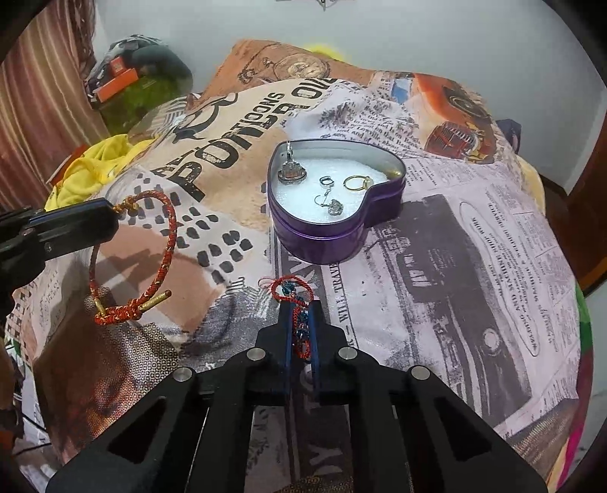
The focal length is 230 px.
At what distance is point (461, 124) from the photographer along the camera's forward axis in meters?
0.333

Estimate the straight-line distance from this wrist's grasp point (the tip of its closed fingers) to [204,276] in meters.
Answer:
0.062

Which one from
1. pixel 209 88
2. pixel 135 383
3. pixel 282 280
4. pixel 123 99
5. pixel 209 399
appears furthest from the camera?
pixel 123 99

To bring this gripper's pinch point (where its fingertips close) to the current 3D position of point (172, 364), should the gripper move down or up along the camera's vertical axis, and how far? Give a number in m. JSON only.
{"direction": "down", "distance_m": 0.022}

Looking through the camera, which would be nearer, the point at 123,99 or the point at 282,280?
the point at 282,280

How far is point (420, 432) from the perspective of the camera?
1.71 inches

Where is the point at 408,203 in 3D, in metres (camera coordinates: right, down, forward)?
(0.087, -0.037, 0.165)

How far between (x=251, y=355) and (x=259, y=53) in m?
0.655

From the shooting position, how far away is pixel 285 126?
0.212m

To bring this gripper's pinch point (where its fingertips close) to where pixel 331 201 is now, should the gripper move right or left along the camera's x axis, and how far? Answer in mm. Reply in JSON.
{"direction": "right", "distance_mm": 22}

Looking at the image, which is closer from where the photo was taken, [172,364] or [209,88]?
[172,364]

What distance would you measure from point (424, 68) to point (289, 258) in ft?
4.538

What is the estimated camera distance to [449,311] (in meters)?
0.108

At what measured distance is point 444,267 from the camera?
0.413 ft

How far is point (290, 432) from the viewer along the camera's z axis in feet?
0.274

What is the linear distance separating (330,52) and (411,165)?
1.240m

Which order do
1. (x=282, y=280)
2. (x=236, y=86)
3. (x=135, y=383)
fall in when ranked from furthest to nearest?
(x=236, y=86) > (x=282, y=280) > (x=135, y=383)

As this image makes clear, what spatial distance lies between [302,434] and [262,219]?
0.461 feet

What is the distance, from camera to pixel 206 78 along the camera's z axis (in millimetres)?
1195

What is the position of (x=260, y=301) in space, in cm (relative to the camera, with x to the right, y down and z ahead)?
(-2.0, 2.9, 12.9)

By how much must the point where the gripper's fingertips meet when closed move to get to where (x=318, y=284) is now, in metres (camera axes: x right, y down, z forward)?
(0.012, -0.017, 0.004)

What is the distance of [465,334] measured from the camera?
0.322 ft

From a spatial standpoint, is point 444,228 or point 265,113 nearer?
point 444,228

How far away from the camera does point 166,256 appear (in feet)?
0.255

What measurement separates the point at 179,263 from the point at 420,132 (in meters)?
0.284

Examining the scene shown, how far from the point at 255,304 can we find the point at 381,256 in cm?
8.1

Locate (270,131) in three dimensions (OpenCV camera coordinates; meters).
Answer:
(-0.024, -0.115, 0.204)
